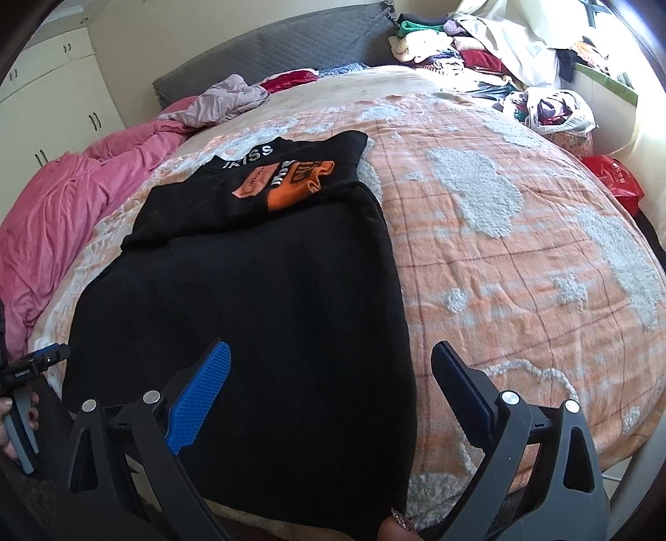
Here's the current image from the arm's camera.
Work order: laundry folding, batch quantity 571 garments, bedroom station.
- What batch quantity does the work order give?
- 571 garments
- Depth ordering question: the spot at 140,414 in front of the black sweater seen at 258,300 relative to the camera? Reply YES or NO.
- YES
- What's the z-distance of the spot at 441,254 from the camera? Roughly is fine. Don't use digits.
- seven inches
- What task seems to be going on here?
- Someone seems to be folding a black garment on a bed using hand-held grippers.
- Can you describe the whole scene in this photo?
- A bedroom is seen from above the foot of a bed with a grey quilted headboard, and a black garment with orange and white printing lies on a peach and white blanket. Pink bedding is bunched up on the left near white cabinets, and a pile of clothes sits at the far right by a bright window. Dark gripper jaws, one showing a blue textured pad, are at the bottom of the view.
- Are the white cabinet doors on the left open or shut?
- The white cabinet doors are shut.
